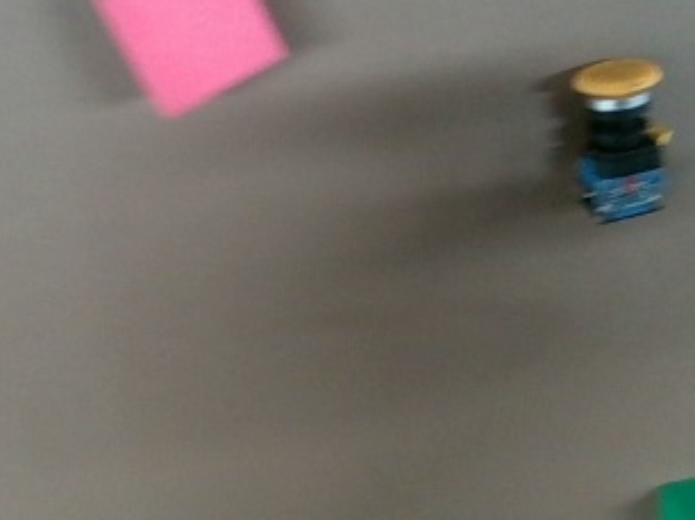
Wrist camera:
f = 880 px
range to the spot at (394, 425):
21.2 in
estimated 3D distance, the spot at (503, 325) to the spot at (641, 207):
4.0 in
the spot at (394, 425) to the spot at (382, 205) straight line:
5.6 in
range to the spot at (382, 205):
18.8 in
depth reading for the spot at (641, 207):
18.6 in
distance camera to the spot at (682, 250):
20.5 in
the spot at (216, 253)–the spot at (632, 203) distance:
8.6 in
